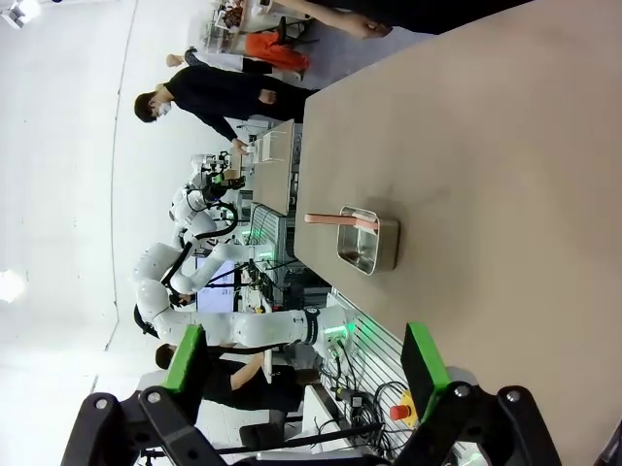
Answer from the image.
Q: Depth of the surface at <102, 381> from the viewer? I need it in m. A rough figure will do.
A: Roughly 3.42 metres.
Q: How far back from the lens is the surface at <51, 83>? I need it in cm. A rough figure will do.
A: Maybe 300 centimetres.
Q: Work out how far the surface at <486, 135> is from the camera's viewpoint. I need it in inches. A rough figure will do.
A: 19 inches or so.
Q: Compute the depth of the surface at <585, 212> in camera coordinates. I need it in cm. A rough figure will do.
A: Approximately 32 centimetres.
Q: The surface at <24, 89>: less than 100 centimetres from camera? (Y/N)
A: N
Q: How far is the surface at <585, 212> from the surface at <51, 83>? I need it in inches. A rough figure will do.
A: About 183 inches apart.
